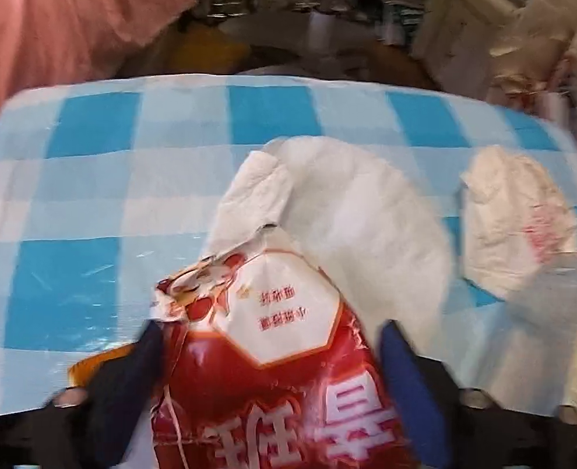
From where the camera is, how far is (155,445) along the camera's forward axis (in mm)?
87

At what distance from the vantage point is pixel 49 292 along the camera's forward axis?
5.15 inches

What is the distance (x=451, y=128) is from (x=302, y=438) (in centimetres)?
22.4

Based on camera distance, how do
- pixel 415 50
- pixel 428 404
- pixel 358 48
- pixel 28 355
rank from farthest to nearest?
pixel 415 50 → pixel 358 48 → pixel 28 355 → pixel 428 404

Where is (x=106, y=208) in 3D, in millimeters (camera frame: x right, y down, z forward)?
(-88, -13, 158)

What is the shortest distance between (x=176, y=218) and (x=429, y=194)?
13.7 centimetres

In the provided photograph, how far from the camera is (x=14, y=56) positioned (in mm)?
208

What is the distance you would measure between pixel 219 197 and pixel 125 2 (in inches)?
16.71

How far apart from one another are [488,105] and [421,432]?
0.280 m

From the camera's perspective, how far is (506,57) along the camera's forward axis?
0.665m

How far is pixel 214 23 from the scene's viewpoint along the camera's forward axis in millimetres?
1077

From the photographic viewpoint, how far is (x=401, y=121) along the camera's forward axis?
0.740ft

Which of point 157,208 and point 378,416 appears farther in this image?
point 157,208

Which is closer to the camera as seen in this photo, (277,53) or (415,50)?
(277,53)

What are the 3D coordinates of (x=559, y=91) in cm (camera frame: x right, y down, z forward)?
(66.8, -34.5, 64.1)

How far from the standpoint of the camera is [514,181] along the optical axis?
0.563 feet

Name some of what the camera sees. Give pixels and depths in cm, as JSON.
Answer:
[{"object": "red snack wrapper", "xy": [290, 415], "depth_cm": 9.6}]

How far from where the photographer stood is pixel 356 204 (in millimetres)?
165
